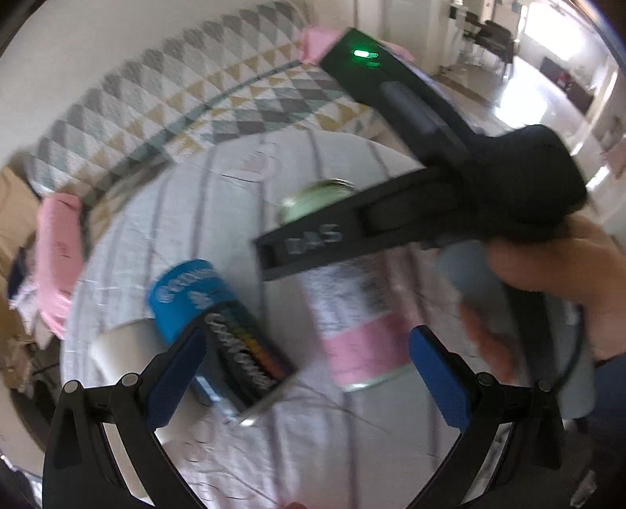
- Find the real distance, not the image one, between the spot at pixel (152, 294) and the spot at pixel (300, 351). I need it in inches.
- I get 5 in.
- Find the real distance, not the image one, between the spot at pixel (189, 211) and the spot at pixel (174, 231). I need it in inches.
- I get 1 in.
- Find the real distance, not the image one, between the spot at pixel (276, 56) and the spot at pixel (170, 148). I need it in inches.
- I get 28 in.
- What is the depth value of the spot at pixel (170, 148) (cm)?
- Roughly 82 cm.
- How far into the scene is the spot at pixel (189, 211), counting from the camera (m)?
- Its depth is about 0.24 m.
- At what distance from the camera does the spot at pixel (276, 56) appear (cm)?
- Close to 94 cm.
